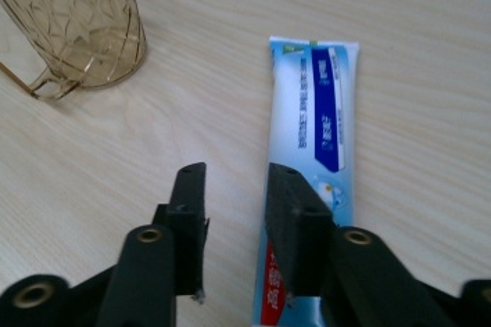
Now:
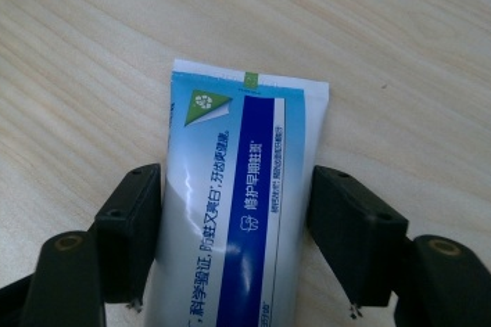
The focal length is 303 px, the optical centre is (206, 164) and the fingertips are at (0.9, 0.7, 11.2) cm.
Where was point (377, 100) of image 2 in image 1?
[387, 54]
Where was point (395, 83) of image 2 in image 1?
[398, 46]
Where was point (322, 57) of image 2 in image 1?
[352, 35]
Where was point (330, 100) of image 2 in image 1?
[360, 53]
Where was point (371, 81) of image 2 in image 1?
[383, 45]
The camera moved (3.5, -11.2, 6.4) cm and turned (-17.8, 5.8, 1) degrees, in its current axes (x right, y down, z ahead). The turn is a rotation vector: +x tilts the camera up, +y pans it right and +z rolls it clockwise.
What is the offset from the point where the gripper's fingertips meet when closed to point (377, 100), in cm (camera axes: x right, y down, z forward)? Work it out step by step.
In image 1: (387, 54)
Lens distortion: small
Without the rotation = (387, 54) rotated by (17.8, -5.8, -1) degrees = (373, -63)
Parallax in y = -63 − 100 = -163 px
Pixels from centre = -63 − 164 = -227 px
Depth = (focal length × move down − pixels from centre × move ahead) / parallax = (303 × (-11.2) − (-227) × 6.4) / (-163) = (-3393.6 − (-1452.8)) / (-163) = -1940.8 / (-163) = 11.9 cm
Right of the camera = (x − centre x) × depth / focal length = (377 − 206) × 11.9 / 303 = 6.7 cm
Down from the camera = (y − centre y) × depth / focal length = (100 − 164) × 11.9 / 303 = -2.5 cm
From the fingertips = (right, down, depth) − fingertips = (6.7, -2.5, 11.9) − (0.9, 0.7, 11.2) = (5.8, -3.2, 0.7) cm
Between the fingers? no
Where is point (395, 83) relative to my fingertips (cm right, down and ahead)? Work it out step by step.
In image 1: (398, 46)
Lens distortion: small
Without the rotation = (398, 46) rotated by (17.8, -5.8, -1) degrees = (386, -73)
Parallax in y = -73 − 83 = -156 px
Pixels from centre = -73 − 164 = -237 px
Depth = (focal length × move down − pixels from centre × move ahead) / parallax = (303 × (-11.2) − (-237) × 6.4) / (-156) = (-3393.6 − (-1516.8)) / (-156) = -1876.8 / (-156) = 12.0 cm
Right of the camera = (x − centre x) × depth / focal length = (395 − 206) × 12.0 / 303 = 7.5 cm
Down from the camera = (y − centre y) × depth / focal length = (83 − 164) × 12.0 / 303 = -3.2 cm
From the fingertips = (right, down, depth) − fingertips = (7.5, -3.2, 12.0) − (0.9, 0.7, 11.2) = (6.6, -3.9, 0.8) cm
Between the fingers? no
